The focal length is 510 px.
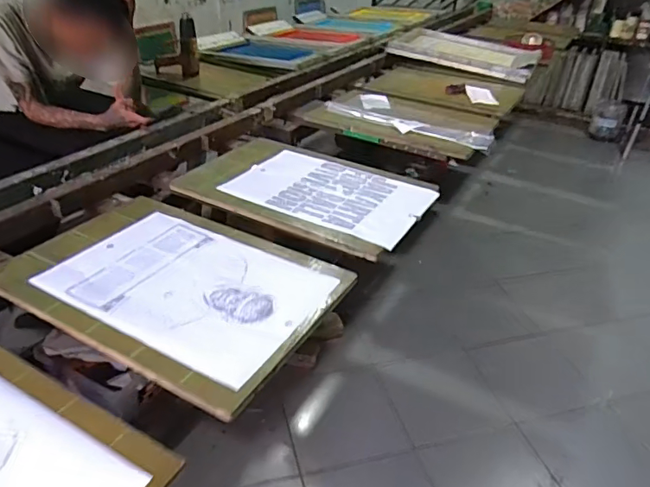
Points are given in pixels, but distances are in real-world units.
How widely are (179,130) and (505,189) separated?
1864 millimetres

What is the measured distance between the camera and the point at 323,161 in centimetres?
147.2

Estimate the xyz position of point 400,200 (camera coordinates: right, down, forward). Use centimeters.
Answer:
(19.0, -10.7, 128.0)

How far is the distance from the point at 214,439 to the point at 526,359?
130.9 centimetres

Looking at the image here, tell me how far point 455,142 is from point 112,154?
39.67 inches

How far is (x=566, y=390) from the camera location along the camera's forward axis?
1.95 meters

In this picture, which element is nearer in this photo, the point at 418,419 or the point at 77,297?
the point at 77,297

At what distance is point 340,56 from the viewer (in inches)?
91.51

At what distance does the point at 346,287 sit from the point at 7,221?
2.346 feet

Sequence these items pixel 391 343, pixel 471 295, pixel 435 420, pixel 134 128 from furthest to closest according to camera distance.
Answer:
1. pixel 471 295
2. pixel 391 343
3. pixel 435 420
4. pixel 134 128

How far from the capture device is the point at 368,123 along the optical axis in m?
1.72

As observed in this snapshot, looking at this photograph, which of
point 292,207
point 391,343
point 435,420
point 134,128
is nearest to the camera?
point 292,207

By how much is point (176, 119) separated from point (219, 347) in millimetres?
979

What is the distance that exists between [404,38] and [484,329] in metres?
1.44

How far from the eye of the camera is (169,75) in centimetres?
214.8

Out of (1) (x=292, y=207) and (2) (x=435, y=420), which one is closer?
(1) (x=292, y=207)

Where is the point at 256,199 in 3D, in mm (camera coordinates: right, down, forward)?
(-169, -109, 1255)

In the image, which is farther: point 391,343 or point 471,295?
point 471,295

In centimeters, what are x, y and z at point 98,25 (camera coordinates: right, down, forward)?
(-68.6, -66.2, 154.8)

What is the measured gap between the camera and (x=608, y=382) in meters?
1.88

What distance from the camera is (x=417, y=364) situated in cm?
215.4

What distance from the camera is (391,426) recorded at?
1.79 m

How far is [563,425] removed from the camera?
179.1 cm
